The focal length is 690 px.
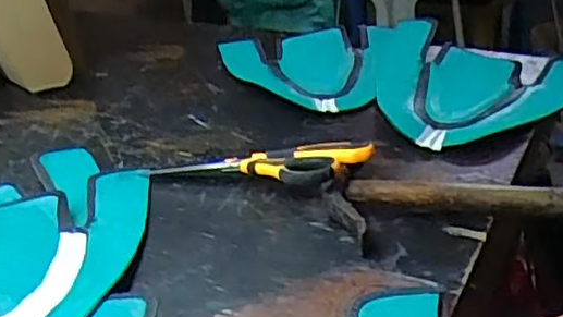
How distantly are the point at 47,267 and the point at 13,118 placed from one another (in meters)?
0.336

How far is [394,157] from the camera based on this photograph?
0.604 m

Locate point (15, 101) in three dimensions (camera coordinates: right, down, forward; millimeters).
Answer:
(-319, -68, 825)

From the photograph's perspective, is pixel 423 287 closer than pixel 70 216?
Yes

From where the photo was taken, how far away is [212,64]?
2.806 ft

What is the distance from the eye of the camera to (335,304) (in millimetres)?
434

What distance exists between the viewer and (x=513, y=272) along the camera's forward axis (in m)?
0.906

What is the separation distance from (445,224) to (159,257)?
0.707ft

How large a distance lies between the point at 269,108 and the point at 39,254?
280 mm

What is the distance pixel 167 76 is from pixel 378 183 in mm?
385

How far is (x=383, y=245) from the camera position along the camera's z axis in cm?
50.8

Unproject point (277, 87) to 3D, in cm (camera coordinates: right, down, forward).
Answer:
(-0.4, -7.4, 72.1)

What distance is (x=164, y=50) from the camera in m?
0.903

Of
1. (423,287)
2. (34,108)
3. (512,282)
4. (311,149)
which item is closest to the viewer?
(423,287)

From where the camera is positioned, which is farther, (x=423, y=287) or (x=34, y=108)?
(x=34, y=108)

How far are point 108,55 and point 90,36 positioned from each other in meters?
0.035

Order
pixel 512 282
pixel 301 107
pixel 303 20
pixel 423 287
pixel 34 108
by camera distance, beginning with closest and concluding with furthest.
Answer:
pixel 423 287 → pixel 301 107 → pixel 34 108 → pixel 512 282 → pixel 303 20

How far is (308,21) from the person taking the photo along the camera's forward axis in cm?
206.4

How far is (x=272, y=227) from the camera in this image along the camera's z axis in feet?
1.787

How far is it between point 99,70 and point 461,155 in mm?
474

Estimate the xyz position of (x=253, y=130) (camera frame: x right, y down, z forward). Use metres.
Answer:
(-0.028, -0.028, 0.680)

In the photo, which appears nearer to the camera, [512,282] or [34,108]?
[34,108]

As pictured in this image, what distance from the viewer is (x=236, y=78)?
2.556 feet
